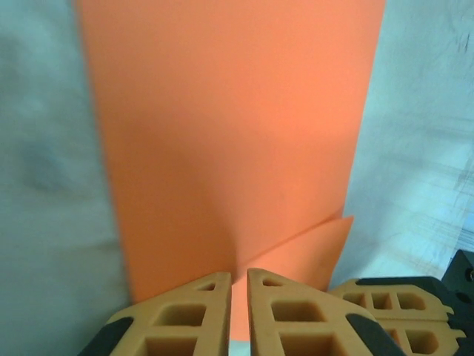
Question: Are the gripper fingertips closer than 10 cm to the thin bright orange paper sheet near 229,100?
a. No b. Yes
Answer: b

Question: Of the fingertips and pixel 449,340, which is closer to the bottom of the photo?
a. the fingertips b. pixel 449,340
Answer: b

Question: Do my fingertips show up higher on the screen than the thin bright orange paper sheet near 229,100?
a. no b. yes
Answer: a

